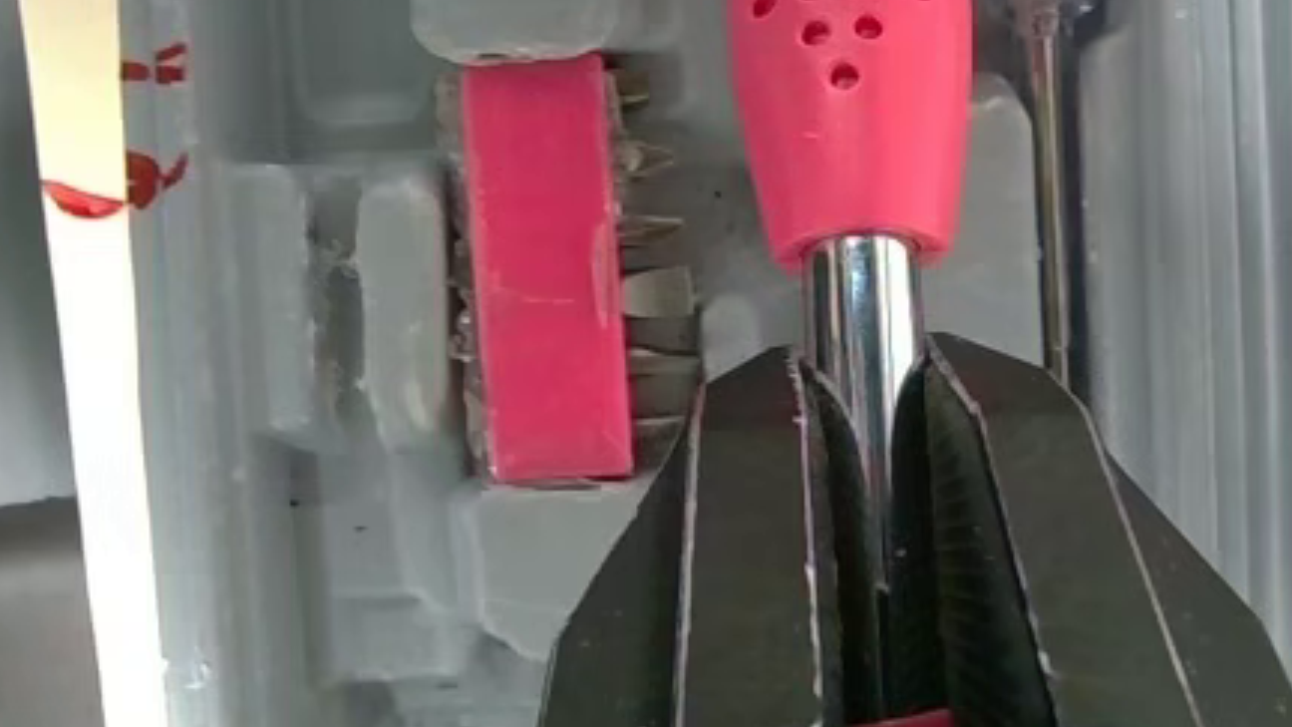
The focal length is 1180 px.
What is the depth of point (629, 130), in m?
0.13
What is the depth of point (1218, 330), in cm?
12.3
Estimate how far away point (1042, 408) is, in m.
0.08
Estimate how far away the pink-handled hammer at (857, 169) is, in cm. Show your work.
Physical span ≈ 1.7 cm
Edge pixels: (753, 175), (959, 165)
Span in pixels = sqrt((959 - 753)^2 + (175 - 165)^2) = 206 px
Distance = focal length * physical span / span in pixels = 1180 * 1.7 / 206 = 9.7 cm
